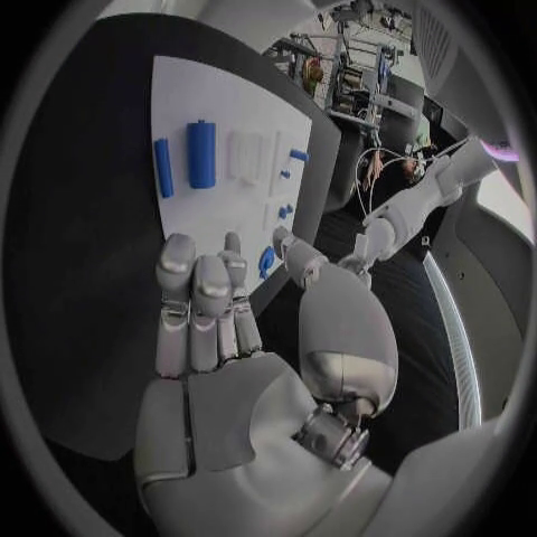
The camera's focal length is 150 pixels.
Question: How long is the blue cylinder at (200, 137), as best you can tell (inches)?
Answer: 2.3

